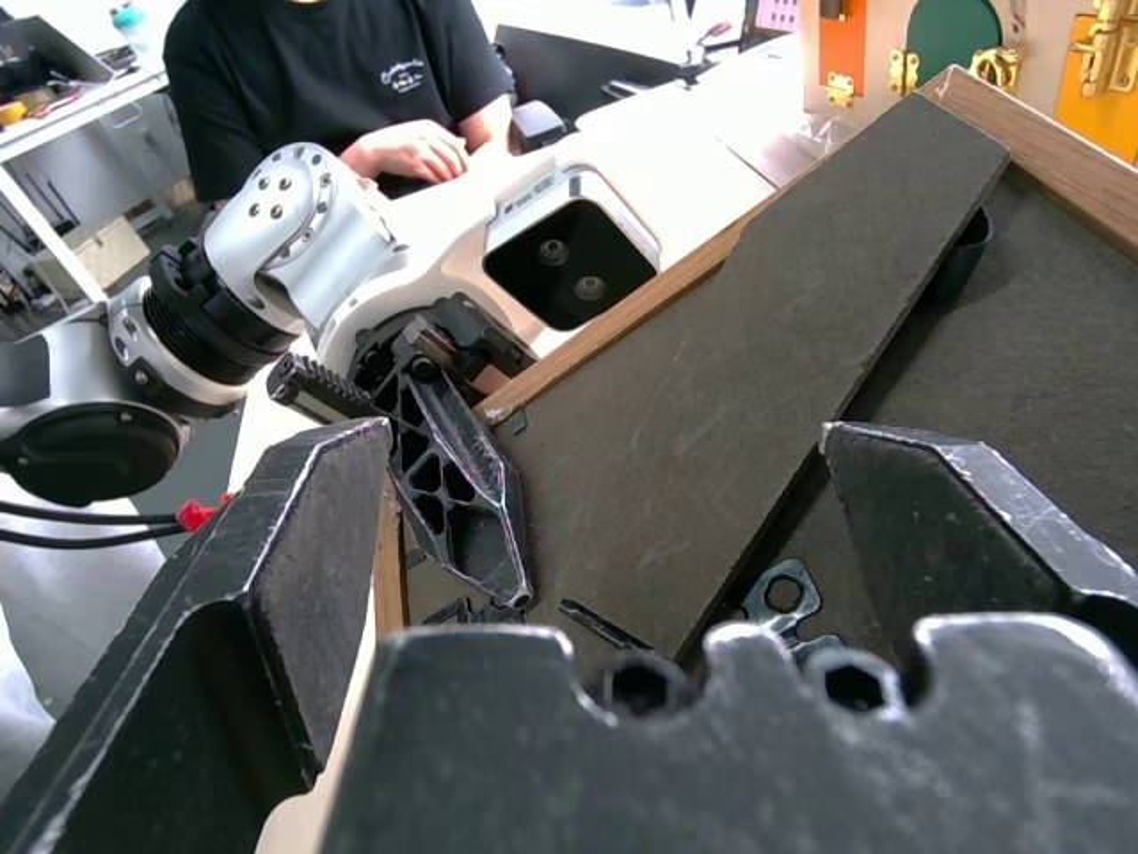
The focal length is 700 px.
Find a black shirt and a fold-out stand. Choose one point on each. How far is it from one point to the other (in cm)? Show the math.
Black shirt: pixel (338, 73), depth: about 94.4 cm
Fold-out stand: pixel (765, 358), depth: about 14.6 cm
Difference across the image: about 57.6 cm
Depth difference = 94.4 - 14.6 = 79.8 cm
Straight-line distance = sqrt(difference across the image^2 + depth difference^2) = sqrt(57.6^2 + 79.8^2) = 98.4 cm
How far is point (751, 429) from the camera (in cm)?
13.9
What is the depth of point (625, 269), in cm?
20.8
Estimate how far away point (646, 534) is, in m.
0.14
